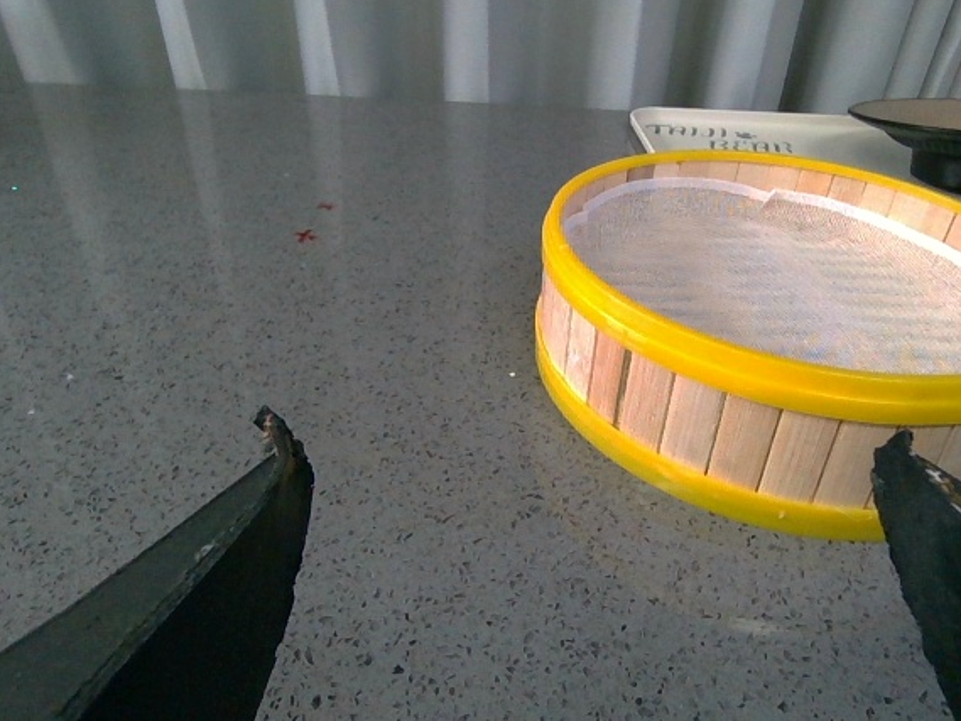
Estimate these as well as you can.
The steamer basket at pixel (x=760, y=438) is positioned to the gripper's right.
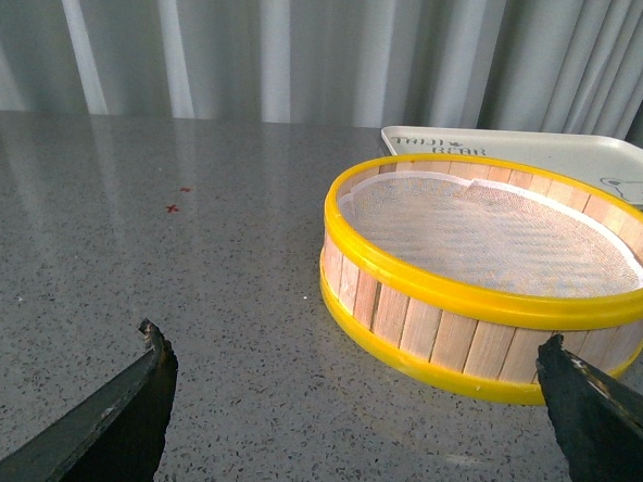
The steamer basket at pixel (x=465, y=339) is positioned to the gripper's right.
